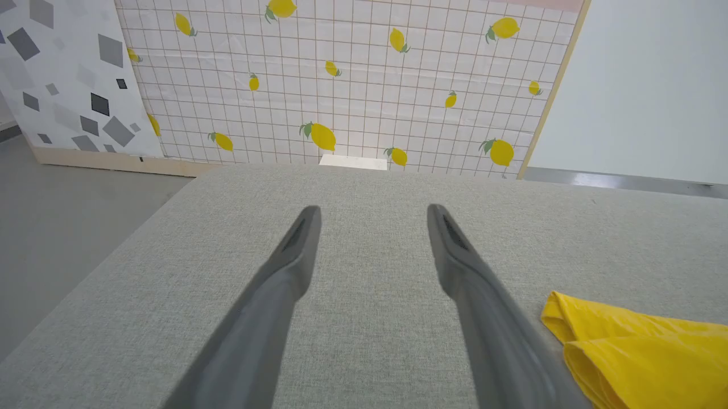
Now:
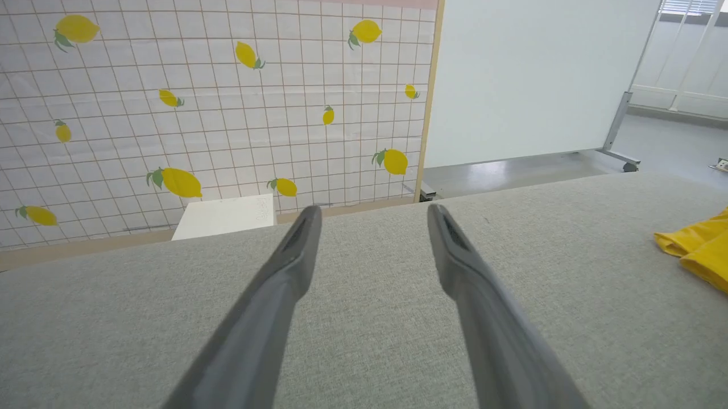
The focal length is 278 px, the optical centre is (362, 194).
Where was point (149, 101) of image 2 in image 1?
[317, 69]
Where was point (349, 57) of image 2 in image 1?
[483, 50]
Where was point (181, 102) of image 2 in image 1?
[339, 73]
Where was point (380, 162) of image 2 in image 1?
[486, 150]
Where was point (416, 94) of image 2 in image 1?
[539, 91]
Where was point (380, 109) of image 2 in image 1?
[500, 101]
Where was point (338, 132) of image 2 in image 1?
[455, 116]
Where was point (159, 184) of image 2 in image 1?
[307, 135]
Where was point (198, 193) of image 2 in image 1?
[332, 147]
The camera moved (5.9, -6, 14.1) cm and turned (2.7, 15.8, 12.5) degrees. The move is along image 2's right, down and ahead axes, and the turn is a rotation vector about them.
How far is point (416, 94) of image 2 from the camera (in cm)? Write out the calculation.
Match in image 1: (539, 91)
Lens distortion: small
With the camera's turn undone = (539, 91) rotated by (-2.7, -15.8, -12.5) degrees = (423, 92)
Parallax in x = 423 - 416 = 7 px, too small to triangulate
Depth ~ 79.0 cm
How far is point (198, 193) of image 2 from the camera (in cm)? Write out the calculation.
Match in image 1: (332, 147)
Lens distortion: small
With the camera's turn undone = (332, 147) rotated by (-2.7, -15.8, -12.5) degrees = (242, 174)
Parallax in x = 242 - 198 = 44 px
Pixels from centre = 242 - 362 = -120 px
Depth = (focal length * move right - pixels from centre * move ahead) / parallax = (278 * 5.9 - (-120) * 14.1) / 44 = (1640.2 - (-1692)) / 44 = 3332.2 / 44 = 75.7 cm
